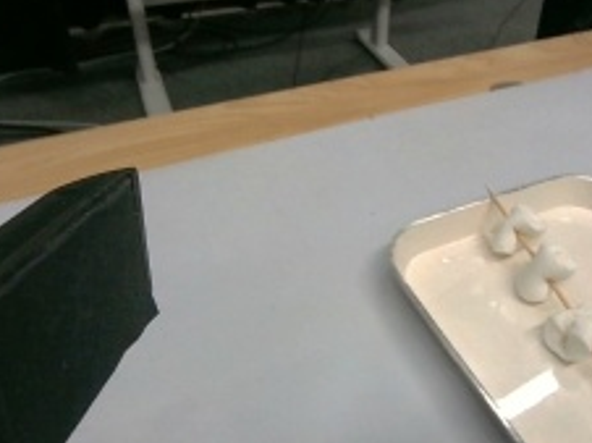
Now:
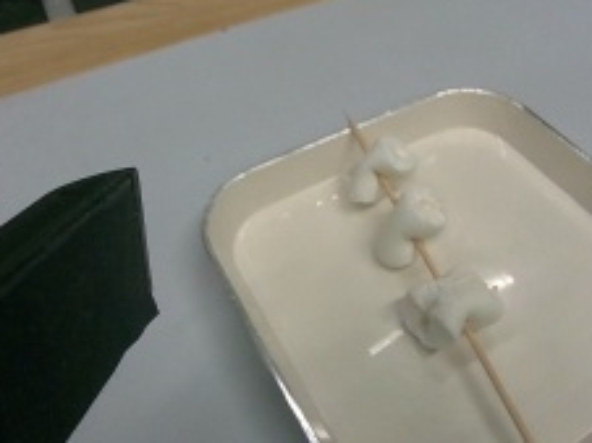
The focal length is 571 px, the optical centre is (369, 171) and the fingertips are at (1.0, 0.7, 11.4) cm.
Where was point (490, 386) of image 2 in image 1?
out of view
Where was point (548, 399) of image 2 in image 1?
out of view
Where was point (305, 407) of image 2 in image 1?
[481, 392]
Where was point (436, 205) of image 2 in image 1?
[568, 255]
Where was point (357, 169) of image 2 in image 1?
[500, 227]
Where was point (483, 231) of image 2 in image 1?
out of view
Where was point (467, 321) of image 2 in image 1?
out of view
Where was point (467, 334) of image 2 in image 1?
out of view
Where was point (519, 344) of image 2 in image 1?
out of view
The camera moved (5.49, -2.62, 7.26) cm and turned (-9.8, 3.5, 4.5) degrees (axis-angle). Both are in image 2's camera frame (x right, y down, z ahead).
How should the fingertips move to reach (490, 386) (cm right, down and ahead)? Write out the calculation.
Same point in image 1: out of view, so can't triangulate
Estimated depth ≈ 18.4 cm
Right of the camera = (x - centre x) · depth / focal length = (490 - 369) · 18.4 / 571 = 3.9 cm
Down from the camera = (y - centre y) · depth / focal length = (386 - 171) · 18.4 / 571 = 6.9 cm
Offset = (right, down, depth) - fingertips = (3.9, 6.9, 18.4) - (1.0, 0.7, 11.4) = (2.9, 6.2, 7.0) cm
Between the fingers? no
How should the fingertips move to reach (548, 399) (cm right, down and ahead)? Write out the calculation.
Same point in image 1: out of view, so can't triangulate
Estimated depth ≈ 18.1 cm
Right of the camera = (x - centre x) · depth / focal length = (548 - 369) · 18.1 / 571 = 5.7 cm
Down from the camera = (y - centre y) · depth / focal length = (399 - 171) · 18.1 / 571 = 7.2 cm
Offset = (right, down, depth) - fingertips = (5.7, 7.2, 18.1) - (1.0, 0.7, 11.4) = (4.7, 6.5, 6.7) cm
Between the fingers? no
